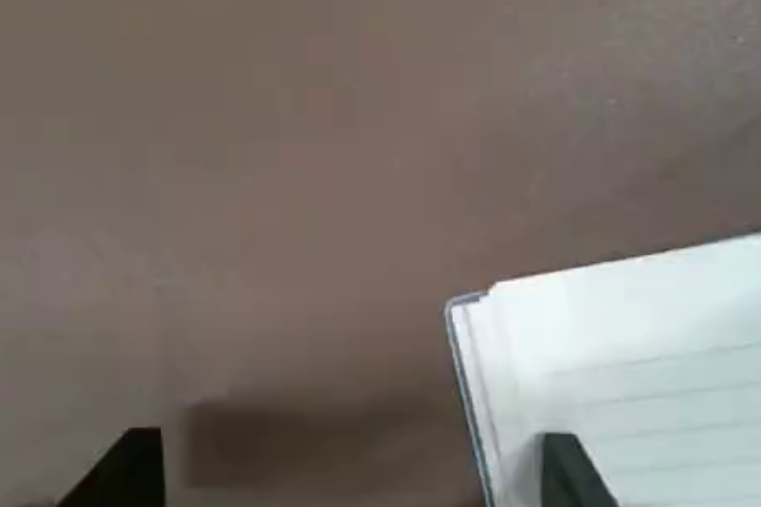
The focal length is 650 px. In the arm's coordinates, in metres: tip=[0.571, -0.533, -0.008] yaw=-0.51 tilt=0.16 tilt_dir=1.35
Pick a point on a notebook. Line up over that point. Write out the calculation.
Notebook: pixel (730, 378)
Where the gripper would land: (355, 439)
Error right in the image ≈ 0.083 m
Error up in the image ≈ 0.017 m
Image right, in the arm's axes = (cos(yaw), sin(yaw)) = (cos(-0.51), sin(-0.51)) = (0.873, -0.488)
Image up, in the arm's axes = (-sin(yaw), cos(yaw)) = (0.488, 0.873)
Move = error right * image right + error up * image up = 0.083 * (0.873, -0.488) + 0.017 * (0.488, 0.873) = (0.081, -0.026) m
New position = tip + move = (0.571, -0.533) + (0.081, -0.026) = (0.652, -0.559) m
Length of the move = sqrt(0.081^2 + (-0.026)^2) = 0.085 m
Lined up already (within 0.02 m)? 0.085 >= 0.02, so no
